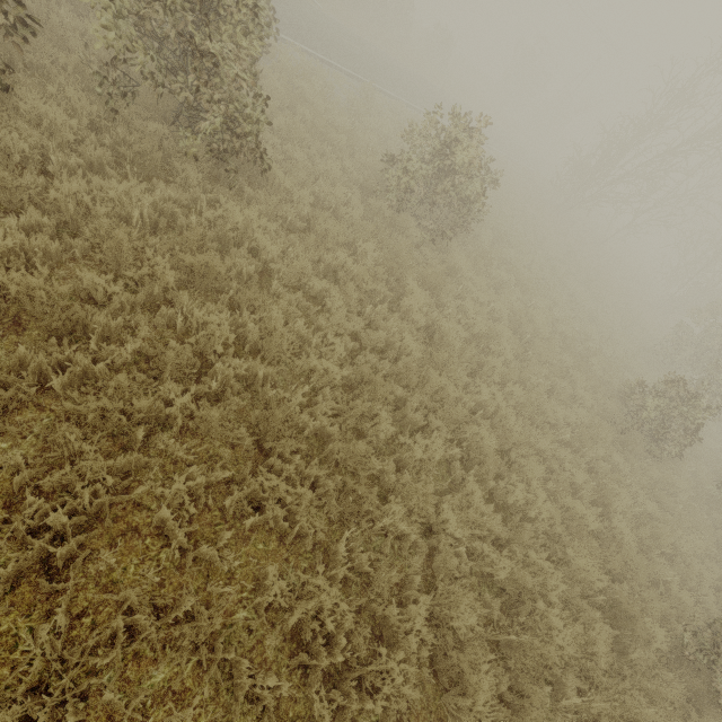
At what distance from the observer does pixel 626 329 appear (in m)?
16.9

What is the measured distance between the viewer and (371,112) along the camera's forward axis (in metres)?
14.0

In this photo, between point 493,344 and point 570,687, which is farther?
point 493,344

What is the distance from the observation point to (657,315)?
22.9m

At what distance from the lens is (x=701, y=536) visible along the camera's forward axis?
8672mm

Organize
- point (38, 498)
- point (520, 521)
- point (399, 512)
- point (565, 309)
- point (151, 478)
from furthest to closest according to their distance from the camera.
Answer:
point (565, 309), point (520, 521), point (399, 512), point (151, 478), point (38, 498)

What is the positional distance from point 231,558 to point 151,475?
114cm

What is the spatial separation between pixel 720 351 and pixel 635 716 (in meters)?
15.2

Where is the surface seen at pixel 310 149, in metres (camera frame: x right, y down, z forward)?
(-1.26, -5.31, 9.07)

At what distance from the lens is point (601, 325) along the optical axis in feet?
48.9

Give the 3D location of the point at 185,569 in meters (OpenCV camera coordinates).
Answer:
(-1.55, 1.83, 3.18)

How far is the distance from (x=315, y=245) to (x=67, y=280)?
3.76 m

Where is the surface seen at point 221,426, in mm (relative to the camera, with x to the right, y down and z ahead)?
(-1496, 708, 3875)

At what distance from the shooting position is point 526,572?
15.5 feet

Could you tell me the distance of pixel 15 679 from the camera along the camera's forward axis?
8.20 feet

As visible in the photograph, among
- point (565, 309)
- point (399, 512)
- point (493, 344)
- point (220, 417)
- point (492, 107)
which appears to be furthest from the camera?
point (492, 107)

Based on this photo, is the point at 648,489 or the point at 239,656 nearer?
the point at 239,656

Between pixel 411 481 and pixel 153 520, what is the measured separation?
3.06 meters

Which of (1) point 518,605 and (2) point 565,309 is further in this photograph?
(2) point 565,309

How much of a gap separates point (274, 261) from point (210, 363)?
237 centimetres

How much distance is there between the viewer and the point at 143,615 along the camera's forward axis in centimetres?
302
